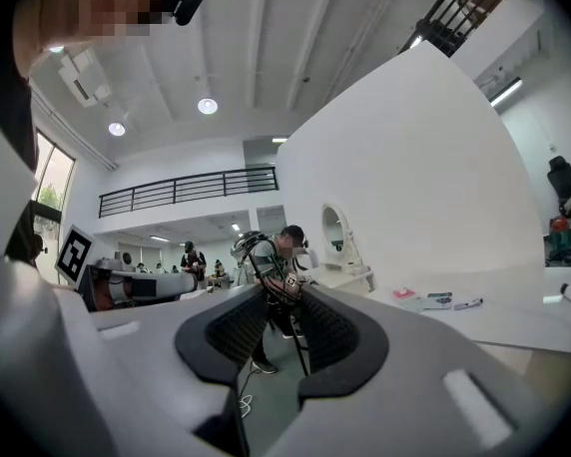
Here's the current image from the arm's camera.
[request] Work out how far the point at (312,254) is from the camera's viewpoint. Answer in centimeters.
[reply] 254.4
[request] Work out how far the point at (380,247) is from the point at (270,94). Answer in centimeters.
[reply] 553.6
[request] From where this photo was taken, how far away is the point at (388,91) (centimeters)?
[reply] 66.5
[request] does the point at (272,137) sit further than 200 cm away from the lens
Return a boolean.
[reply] True
